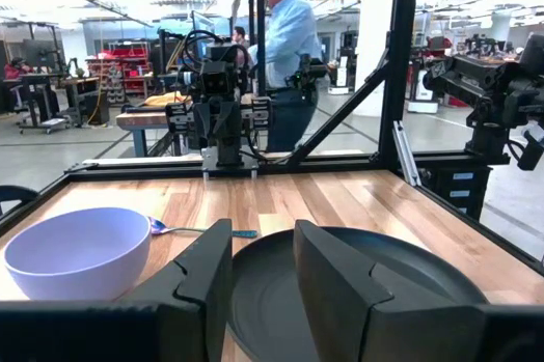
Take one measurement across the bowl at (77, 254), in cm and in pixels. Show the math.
Physical size ≈ 14.7 cm
Edges: (4, 253), (147, 253)
Size in the image = 147 - 4 = 143 px
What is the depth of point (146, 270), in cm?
43.6
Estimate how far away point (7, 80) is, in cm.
469.1
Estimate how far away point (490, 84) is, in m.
0.725
